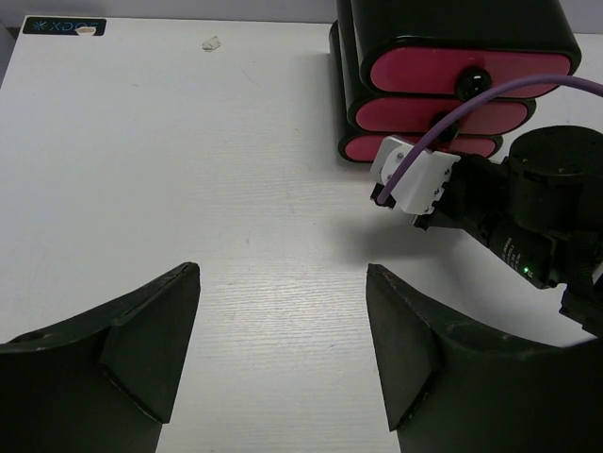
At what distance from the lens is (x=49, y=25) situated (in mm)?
524

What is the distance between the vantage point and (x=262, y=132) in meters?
0.47

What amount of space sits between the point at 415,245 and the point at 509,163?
0.588 feet

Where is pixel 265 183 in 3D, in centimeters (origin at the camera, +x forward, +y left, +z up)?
(44.5, 3.5, 5.6)

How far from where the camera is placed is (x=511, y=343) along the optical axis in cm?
6.9

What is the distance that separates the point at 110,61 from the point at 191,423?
470 mm

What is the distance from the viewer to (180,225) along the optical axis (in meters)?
0.42

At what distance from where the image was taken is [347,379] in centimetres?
36.4

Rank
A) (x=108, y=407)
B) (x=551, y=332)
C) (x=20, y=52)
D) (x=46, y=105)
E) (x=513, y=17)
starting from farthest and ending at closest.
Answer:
(x=20, y=52), (x=46, y=105), (x=551, y=332), (x=513, y=17), (x=108, y=407)

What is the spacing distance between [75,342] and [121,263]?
1.171 feet

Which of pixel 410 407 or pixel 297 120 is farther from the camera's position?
pixel 297 120

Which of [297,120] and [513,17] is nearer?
[513,17]

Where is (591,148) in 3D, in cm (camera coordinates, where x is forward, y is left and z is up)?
(24.1, -19.5, 5.4)

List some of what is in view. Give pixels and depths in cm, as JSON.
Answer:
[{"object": "label", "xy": [64, 26], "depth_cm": 52.5}, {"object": "small scrap", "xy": [210, 43], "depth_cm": 53.0}]

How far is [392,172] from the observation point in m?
0.31

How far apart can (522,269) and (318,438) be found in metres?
0.23

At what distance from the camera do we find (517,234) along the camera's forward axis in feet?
0.93

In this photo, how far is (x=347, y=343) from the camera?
0.38 m
